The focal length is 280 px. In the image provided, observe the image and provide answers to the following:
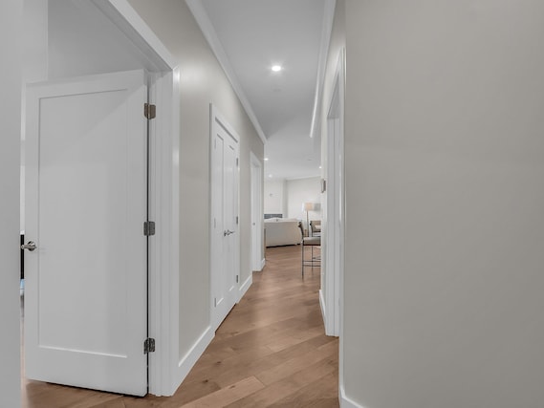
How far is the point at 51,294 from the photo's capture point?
173cm

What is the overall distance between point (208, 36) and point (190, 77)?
1.82 feet

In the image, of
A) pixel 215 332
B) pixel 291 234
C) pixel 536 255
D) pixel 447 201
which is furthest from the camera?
pixel 291 234

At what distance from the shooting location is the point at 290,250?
25.7ft

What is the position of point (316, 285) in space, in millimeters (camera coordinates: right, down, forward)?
(663, 1211, 4243)

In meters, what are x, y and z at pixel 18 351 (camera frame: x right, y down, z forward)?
(-0.74, 0.43, 0.80)

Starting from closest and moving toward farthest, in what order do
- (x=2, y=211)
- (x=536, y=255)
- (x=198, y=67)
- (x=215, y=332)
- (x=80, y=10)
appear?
(x=2, y=211), (x=536, y=255), (x=80, y=10), (x=198, y=67), (x=215, y=332)

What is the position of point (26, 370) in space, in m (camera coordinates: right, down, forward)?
(-1.59, 1.07, 1.78)

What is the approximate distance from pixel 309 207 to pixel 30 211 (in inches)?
431

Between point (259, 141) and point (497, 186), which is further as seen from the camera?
point (259, 141)

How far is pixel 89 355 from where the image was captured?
1.70 metres

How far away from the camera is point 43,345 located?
175 cm

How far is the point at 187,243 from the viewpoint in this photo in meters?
1.95

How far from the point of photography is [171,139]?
166cm

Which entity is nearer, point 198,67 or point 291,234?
point 198,67

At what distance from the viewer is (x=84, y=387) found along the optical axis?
171 centimetres

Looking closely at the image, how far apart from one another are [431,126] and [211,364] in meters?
2.03

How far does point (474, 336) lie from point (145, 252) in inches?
64.4

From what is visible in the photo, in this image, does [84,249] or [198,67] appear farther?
[198,67]

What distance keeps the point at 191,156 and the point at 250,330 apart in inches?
66.6

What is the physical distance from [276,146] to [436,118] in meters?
5.63

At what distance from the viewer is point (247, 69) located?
9.82 ft

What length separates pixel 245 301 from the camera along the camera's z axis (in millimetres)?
3487
